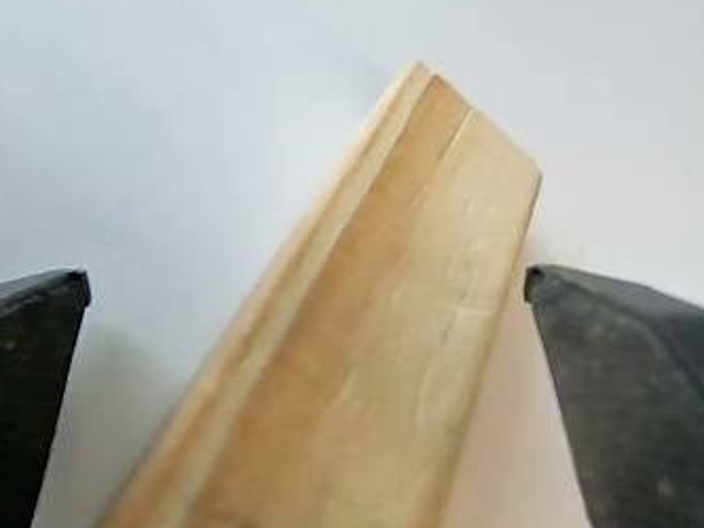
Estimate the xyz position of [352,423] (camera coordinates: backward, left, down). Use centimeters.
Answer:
(-9.0, 0.0, 2.2)

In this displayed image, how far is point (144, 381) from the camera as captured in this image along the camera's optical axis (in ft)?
0.317

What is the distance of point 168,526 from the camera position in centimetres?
7.3

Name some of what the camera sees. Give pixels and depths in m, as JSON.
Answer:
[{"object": "leg", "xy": [343, 336], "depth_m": 0.096}]

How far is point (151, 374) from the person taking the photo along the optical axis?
0.098 m

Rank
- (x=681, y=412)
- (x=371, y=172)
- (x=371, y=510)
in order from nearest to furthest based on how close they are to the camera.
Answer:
(x=681, y=412) → (x=371, y=510) → (x=371, y=172)

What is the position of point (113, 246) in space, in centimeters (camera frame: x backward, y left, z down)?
(-10.4, 3.9, -0.3)

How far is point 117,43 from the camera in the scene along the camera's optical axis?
0.124 meters

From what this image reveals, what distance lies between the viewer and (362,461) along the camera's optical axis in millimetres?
87

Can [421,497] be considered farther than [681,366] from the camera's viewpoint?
Yes

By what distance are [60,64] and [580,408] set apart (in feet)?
0.342

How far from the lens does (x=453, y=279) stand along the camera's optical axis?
0.114 meters

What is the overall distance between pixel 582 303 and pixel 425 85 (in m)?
0.063

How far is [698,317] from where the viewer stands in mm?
70

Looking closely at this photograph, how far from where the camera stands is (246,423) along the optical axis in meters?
0.082

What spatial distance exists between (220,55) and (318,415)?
0.085 metres

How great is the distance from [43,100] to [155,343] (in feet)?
0.158

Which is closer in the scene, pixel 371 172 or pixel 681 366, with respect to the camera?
pixel 681 366
